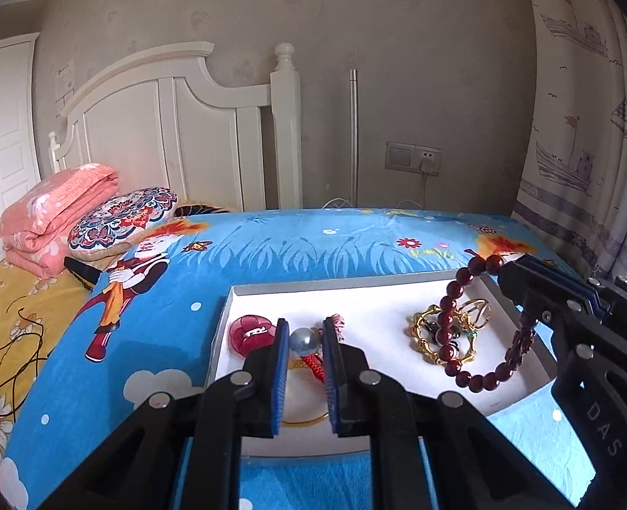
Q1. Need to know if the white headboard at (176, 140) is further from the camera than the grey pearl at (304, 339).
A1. yes

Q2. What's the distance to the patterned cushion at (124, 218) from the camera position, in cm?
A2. Depth: 55.9 centimeters.

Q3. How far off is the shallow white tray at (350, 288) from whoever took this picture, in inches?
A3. Looks like 10.9 inches.

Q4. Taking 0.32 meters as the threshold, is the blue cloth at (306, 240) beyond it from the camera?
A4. yes

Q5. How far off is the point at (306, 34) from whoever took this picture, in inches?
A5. I'd estimate 24.1 inches.

